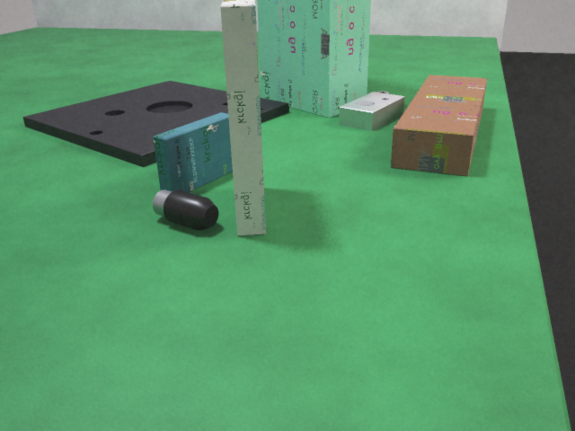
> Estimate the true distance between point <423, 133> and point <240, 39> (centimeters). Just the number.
17.8
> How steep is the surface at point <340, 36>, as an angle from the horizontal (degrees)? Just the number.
90
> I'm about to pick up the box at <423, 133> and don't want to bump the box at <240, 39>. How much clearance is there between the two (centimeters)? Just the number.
10.4
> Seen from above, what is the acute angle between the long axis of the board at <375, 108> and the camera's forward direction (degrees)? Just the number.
37
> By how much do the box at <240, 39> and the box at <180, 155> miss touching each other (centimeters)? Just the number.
2.5
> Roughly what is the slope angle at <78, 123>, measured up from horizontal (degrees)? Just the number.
0
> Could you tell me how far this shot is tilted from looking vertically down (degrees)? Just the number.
63
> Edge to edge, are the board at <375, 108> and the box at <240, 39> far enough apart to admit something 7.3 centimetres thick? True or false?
true
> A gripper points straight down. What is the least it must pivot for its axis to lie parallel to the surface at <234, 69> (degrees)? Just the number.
0
